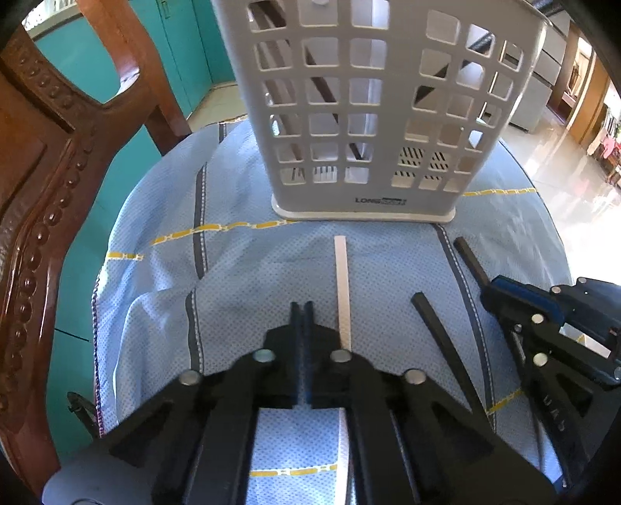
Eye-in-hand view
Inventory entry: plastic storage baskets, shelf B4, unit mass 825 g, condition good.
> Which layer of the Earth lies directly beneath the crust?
The mantle
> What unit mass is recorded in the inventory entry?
825 g
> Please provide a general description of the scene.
A light plastic basket with rectangular openings stands on a surface covered by blue fabric, with several thin sticks in and around it. Black mechanical grippers extend into view from the bottom and the right. A carved wooden chair back and teal cabinets appear on the left, and a shiny floor is visible in the background.
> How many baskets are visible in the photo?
There is one basket in the photo.
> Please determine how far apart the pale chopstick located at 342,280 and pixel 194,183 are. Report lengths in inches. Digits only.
5.5
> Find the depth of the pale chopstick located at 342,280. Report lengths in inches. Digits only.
5.1
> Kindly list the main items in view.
Basket, thin sticks, blue fabric, black grippers, carved wooden chair, teal cabinets
